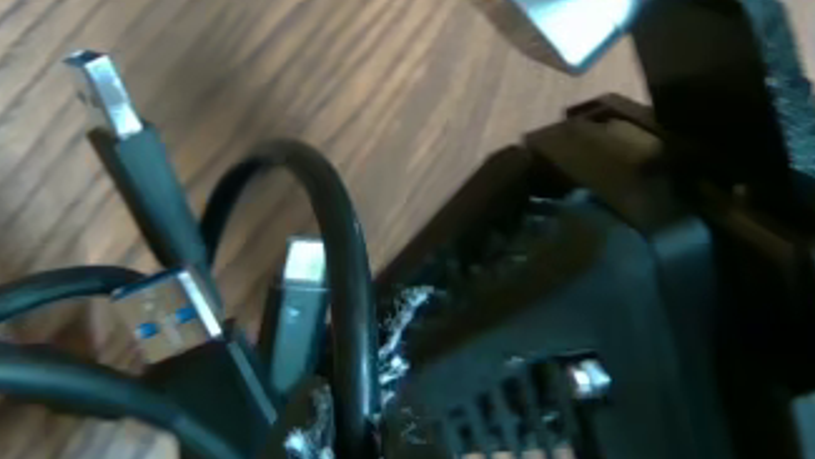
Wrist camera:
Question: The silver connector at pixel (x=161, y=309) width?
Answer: 1.4 centimeters

